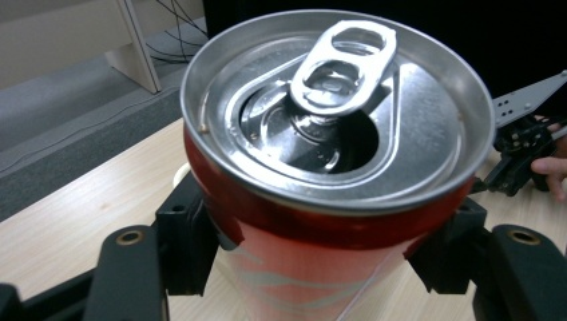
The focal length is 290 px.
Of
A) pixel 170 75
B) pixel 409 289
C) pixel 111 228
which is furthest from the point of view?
pixel 170 75

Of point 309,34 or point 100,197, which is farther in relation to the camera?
point 100,197

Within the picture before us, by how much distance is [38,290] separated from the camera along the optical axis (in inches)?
13.24

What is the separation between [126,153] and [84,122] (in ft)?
4.509

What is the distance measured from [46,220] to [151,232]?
456mm

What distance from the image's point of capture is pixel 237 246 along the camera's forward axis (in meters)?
0.071

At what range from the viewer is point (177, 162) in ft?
1.563

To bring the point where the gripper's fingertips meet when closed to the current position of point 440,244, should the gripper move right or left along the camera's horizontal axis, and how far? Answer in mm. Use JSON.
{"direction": "right", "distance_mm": 30}

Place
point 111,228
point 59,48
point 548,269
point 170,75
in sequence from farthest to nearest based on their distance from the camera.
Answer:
point 170,75, point 59,48, point 111,228, point 548,269

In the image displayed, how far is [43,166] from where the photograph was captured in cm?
135.6

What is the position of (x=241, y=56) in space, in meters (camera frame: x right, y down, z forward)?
(-0.012, -0.031, 0.085)

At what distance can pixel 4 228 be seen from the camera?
0.394 metres

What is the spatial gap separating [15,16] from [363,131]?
1.645 m

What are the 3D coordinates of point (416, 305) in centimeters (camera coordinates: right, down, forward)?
(14.9, 16.2, 32.3)

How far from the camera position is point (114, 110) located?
5.395ft

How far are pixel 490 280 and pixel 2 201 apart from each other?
67.05 inches

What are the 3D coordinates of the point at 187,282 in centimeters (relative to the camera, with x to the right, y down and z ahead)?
(-2.5, 3.2, 7.6)

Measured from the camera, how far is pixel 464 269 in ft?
0.243

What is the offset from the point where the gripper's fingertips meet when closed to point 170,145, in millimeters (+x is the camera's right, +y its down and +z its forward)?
(-207, -35, 391)

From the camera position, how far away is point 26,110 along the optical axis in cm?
165.7

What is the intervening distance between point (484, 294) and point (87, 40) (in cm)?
174.8

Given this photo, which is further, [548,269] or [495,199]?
[495,199]

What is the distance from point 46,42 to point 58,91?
63.3 centimetres

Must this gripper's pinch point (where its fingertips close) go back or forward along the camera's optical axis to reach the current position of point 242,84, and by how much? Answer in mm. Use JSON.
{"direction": "back", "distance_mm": 35}

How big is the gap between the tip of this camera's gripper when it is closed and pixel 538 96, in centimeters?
37.6

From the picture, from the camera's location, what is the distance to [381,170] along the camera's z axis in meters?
0.062
